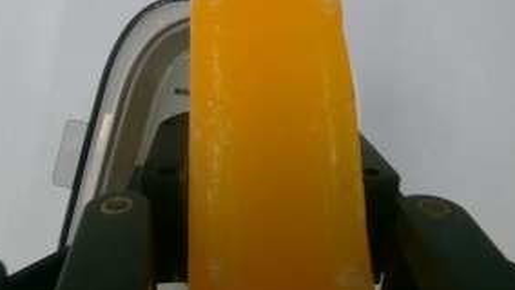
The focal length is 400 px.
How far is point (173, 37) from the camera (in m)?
0.146
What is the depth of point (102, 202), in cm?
7.9
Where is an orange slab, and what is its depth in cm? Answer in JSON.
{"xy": [276, 164], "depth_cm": 7.4}
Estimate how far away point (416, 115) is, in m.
0.181
